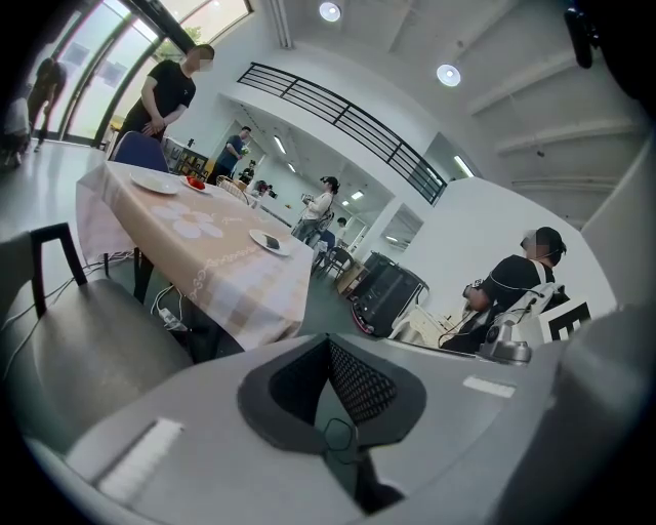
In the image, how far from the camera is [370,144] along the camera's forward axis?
2.926m

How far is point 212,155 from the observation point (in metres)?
3.212

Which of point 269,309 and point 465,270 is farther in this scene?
point 465,270

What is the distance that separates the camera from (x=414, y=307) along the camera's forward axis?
190.2 cm

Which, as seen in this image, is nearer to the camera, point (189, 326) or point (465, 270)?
point (189, 326)

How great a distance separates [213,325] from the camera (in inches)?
15.39

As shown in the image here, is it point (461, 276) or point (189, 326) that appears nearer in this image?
point (189, 326)

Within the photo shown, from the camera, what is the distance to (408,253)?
3.251 metres

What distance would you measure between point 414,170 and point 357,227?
93.27 inches

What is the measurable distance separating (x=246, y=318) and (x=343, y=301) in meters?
2.460

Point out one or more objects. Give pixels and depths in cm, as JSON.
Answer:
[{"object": "dark-food plate", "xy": [269, 242], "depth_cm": 45.8}]

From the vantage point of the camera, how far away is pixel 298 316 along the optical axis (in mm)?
261

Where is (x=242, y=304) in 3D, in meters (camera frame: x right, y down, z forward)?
(-0.138, 0.073, 0.227)

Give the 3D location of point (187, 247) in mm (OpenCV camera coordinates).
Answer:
(-241, -19, 211)

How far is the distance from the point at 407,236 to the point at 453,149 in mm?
2886

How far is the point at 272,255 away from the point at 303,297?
0.558 feet

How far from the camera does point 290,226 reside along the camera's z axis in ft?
4.013

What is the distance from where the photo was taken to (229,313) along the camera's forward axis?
0.746 feet
